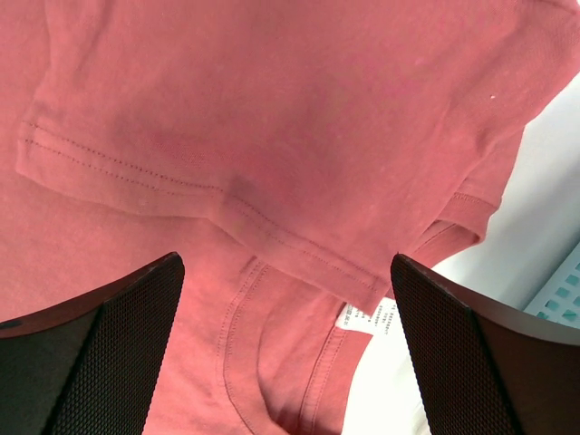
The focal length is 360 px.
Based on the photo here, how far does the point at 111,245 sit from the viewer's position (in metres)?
0.17

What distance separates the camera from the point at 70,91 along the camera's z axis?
140 mm

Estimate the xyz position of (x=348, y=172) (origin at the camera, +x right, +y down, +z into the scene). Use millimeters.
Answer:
(30, -23, 184)

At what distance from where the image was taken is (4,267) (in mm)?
156

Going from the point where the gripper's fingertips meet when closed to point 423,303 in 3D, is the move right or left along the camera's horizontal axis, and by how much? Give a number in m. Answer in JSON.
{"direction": "right", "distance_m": 0.045}

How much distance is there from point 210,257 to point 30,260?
8.0 cm

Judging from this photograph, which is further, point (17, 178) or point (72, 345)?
point (17, 178)

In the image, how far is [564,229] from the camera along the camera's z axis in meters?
0.24

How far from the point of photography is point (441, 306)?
10.0 cm

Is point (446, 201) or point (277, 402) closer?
point (446, 201)

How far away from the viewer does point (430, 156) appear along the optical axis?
7.56 inches

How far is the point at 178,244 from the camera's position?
6.89 inches

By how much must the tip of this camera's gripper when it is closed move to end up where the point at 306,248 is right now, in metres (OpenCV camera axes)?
(0.011, -0.001, 0.040)

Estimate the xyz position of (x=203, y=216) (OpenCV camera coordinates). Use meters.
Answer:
(-0.042, 0.000, 0.171)

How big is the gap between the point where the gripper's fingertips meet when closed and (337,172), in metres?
0.06

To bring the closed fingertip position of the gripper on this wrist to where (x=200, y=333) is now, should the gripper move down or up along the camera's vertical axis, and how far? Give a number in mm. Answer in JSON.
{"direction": "down", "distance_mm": 46}

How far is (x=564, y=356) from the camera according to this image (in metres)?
0.06

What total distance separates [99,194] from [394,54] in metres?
0.15

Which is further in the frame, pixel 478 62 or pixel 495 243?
pixel 495 243

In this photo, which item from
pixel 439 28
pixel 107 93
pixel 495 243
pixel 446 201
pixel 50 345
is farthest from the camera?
pixel 495 243

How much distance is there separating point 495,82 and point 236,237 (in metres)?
0.15

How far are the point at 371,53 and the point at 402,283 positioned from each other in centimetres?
10.7

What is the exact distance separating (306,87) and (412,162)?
7.2 cm

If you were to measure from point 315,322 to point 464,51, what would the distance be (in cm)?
16.9

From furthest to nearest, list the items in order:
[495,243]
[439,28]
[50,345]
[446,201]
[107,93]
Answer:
[495,243]
[446,201]
[439,28]
[107,93]
[50,345]

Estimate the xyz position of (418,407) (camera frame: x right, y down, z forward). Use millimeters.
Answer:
(97, 146, 269)

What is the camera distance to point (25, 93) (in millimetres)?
137
